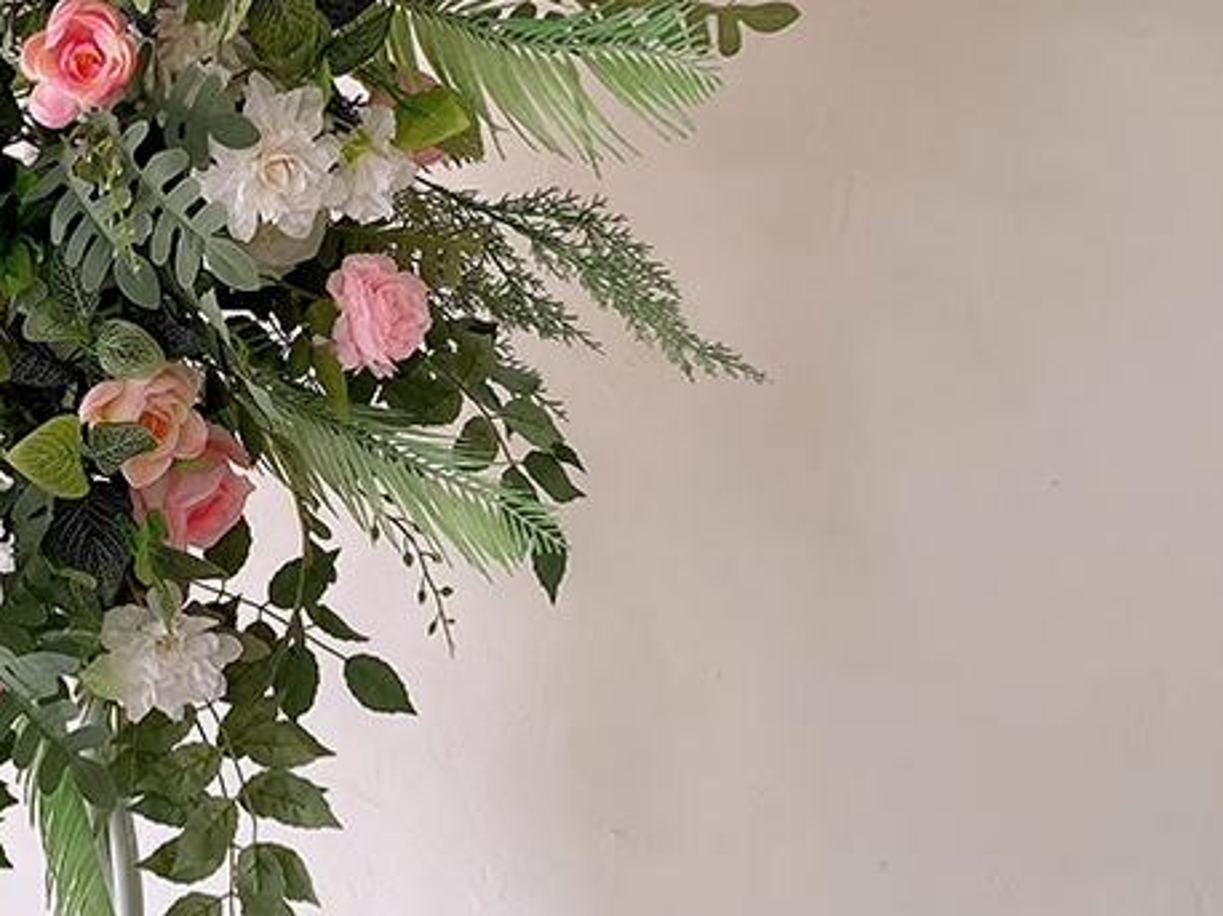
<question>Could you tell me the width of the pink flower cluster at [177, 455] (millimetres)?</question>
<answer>roughly 69 millimetres</answer>
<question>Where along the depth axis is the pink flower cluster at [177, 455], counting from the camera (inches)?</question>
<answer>Close to 78.5 inches.</answer>
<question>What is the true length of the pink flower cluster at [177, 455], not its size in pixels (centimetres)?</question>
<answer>Best guess, 11.1 centimetres.</answer>
